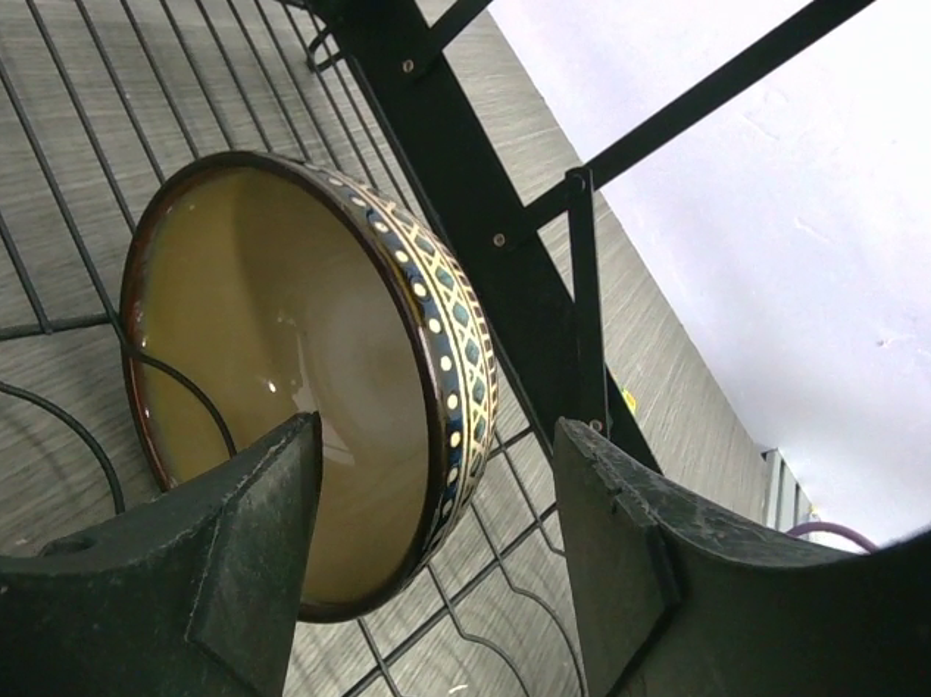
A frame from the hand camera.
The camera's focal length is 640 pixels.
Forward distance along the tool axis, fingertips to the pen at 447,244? I don't see a pen.
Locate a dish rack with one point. 472,191
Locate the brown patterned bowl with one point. 296,366
